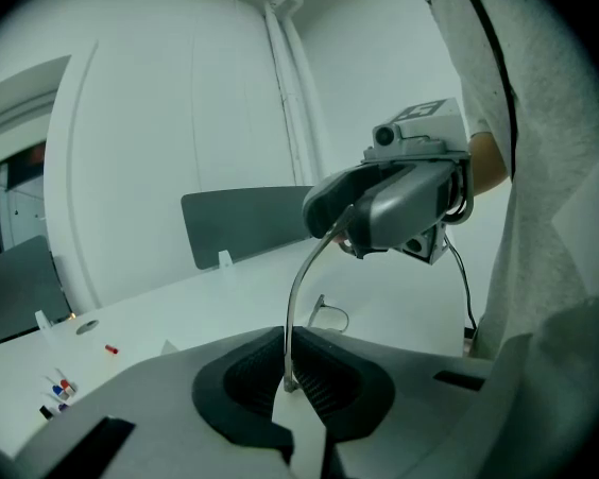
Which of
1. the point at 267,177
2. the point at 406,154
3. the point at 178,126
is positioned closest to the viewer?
the point at 406,154

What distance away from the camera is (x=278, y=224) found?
653 mm

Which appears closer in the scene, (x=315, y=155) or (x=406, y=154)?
(x=406, y=154)

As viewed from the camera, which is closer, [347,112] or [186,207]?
[186,207]

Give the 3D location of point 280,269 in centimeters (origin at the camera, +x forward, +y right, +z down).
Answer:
(42.7, -5.0, 8.1)

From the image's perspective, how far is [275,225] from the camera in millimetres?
641

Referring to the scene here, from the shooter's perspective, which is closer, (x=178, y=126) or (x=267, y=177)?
(x=178, y=126)

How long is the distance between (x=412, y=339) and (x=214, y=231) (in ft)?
1.77

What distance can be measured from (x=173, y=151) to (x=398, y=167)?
0.69 meters

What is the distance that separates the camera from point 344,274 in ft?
1.13

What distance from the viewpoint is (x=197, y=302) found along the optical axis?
0.29 metres

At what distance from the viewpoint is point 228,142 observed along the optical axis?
23.99 inches

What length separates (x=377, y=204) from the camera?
7.0cm

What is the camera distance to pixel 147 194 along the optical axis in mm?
405

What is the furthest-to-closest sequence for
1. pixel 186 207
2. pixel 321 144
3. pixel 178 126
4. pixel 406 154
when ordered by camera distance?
pixel 321 144 > pixel 178 126 > pixel 186 207 > pixel 406 154

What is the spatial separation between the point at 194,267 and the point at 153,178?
14.07 inches

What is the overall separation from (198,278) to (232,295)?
8.08 inches

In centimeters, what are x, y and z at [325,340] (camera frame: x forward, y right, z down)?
(8.1, 1.6, 5.7)

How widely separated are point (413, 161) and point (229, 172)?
67.7cm

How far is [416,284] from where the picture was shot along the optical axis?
0.26m

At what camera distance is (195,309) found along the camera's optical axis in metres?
0.26

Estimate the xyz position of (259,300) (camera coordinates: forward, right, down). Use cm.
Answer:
(28.2, -7.4, 11.4)

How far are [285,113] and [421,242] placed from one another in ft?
3.34
